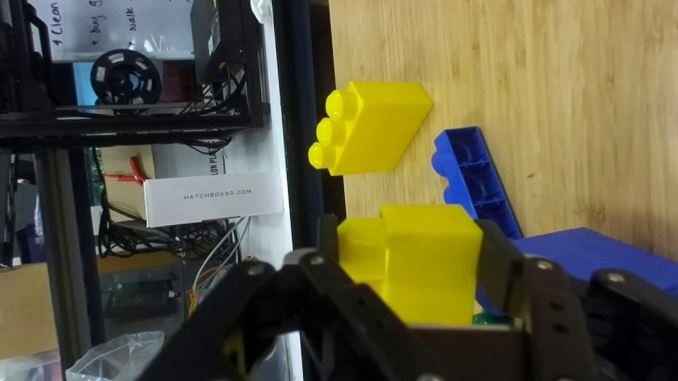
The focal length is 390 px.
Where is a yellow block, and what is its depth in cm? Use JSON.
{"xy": [377, 110], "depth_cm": 35.2}
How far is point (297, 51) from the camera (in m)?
0.682
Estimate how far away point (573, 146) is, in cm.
25.6
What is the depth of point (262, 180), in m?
0.670
